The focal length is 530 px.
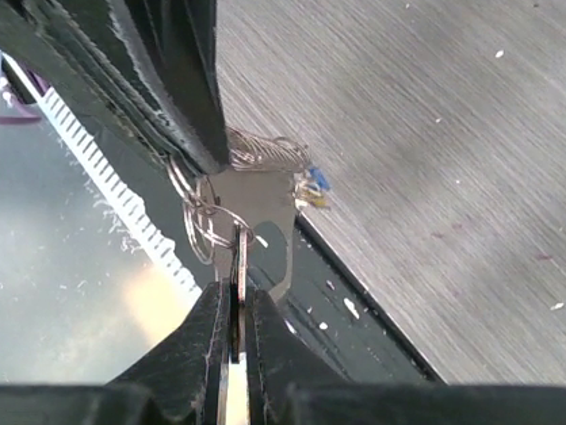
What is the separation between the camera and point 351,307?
42.9cm

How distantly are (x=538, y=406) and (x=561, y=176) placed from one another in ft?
1.28

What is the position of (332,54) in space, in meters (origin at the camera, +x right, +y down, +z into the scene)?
(0.040, -0.129, 0.445)

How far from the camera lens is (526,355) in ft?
1.26

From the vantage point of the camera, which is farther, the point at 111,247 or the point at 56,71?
the point at 111,247

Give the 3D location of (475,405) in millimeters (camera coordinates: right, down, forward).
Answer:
(12, 12, 34)

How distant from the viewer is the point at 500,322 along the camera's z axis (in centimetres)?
39.0

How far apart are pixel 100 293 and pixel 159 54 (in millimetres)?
438

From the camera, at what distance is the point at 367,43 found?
0.43 meters

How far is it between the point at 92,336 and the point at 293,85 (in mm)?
312

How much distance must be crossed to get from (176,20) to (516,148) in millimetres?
323

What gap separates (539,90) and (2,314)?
1.833ft

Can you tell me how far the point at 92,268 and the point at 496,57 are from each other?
1.326 feet

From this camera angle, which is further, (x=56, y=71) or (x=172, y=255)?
(x=172, y=255)

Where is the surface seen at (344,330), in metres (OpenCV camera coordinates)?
(0.049, 0.096, 0.429)

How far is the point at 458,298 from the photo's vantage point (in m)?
0.40

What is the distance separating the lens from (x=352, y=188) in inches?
17.05

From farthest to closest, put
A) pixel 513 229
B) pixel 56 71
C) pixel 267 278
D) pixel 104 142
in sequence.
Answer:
pixel 104 142, pixel 267 278, pixel 513 229, pixel 56 71

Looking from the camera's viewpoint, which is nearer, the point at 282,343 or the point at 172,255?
the point at 282,343

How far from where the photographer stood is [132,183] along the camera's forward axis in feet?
1.67

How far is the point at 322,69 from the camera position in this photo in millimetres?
447

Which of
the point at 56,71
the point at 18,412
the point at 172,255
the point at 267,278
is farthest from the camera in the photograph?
the point at 172,255

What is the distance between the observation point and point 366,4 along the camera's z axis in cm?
43.7
